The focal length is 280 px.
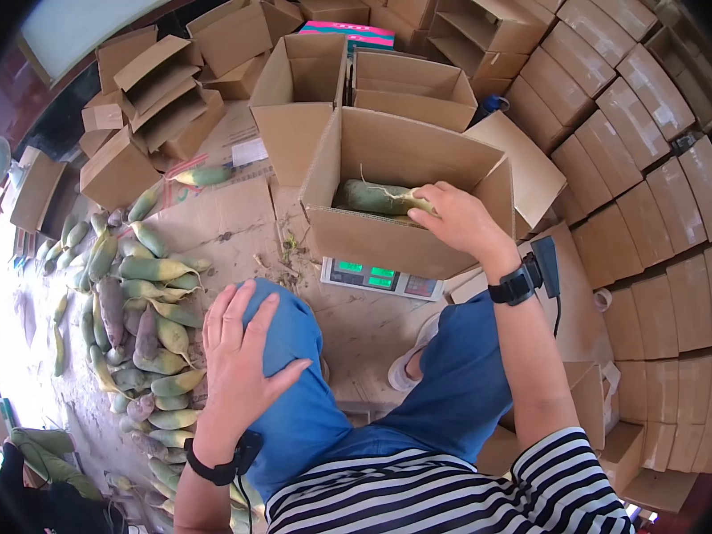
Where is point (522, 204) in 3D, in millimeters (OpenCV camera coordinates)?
(446, -171, 627)

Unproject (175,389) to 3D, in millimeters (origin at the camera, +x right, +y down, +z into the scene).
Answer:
(-488, 327, 568)

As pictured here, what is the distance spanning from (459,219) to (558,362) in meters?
0.21

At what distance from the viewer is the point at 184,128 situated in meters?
0.71

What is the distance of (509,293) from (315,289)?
1.815 feet

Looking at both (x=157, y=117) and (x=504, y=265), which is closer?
(x=504, y=265)

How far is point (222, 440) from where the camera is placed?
0.21 metres

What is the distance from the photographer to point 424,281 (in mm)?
726

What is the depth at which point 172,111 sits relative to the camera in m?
0.65

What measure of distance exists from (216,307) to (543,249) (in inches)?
14.37

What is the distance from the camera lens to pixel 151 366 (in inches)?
22.08

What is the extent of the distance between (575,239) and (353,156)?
3.049 ft

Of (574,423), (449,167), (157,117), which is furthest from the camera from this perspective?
(157,117)

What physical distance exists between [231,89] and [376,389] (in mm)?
1155

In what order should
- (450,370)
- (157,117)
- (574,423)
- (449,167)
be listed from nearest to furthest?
(574,423) → (450,370) → (449,167) → (157,117)

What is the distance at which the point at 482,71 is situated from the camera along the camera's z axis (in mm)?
606

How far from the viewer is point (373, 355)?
71.0cm

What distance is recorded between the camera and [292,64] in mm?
667

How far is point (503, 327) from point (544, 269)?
83 millimetres

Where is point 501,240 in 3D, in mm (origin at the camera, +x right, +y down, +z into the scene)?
(166, -31, 281)

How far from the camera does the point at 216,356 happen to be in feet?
0.78

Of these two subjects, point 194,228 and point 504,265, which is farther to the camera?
point 194,228

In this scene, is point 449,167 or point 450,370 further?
point 449,167
